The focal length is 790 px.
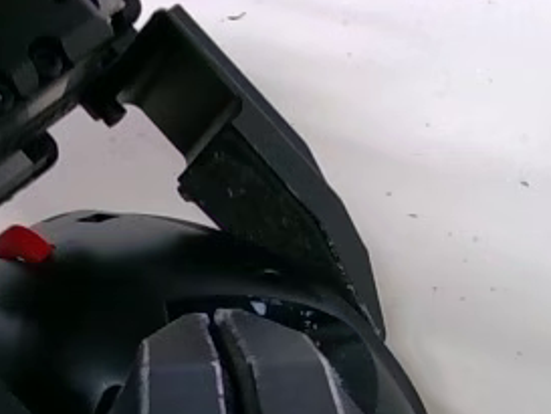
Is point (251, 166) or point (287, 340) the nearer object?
point (287, 340)

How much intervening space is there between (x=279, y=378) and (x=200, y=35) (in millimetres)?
101

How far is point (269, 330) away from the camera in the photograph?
3.58 inches

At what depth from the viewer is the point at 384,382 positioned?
13.7cm

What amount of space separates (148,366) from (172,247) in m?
0.078

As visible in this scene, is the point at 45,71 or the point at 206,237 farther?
the point at 206,237

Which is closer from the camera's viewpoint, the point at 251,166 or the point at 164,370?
the point at 164,370

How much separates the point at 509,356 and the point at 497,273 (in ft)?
0.076

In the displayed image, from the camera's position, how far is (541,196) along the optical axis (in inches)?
7.71

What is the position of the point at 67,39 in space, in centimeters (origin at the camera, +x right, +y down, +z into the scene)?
(-3.5, -2.8, 13.0)

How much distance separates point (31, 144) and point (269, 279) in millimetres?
58

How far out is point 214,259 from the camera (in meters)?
0.149

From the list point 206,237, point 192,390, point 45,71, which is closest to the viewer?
point 192,390

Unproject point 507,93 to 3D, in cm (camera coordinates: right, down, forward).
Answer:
(6.1, -3.0, 23.2)

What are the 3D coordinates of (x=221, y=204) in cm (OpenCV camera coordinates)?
(-1.2, 0.0, 16.5)

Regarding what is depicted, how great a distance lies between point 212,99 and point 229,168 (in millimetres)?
14

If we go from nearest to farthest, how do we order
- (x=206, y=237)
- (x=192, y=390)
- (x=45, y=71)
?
(x=192, y=390) → (x=45, y=71) → (x=206, y=237)

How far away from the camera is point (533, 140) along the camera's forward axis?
21.4 cm

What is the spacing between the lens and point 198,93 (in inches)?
6.38

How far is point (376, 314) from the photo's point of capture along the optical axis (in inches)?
6.03

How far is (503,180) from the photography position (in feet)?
0.661

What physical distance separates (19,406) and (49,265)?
43mm

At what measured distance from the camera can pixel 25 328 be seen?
14.0 centimetres
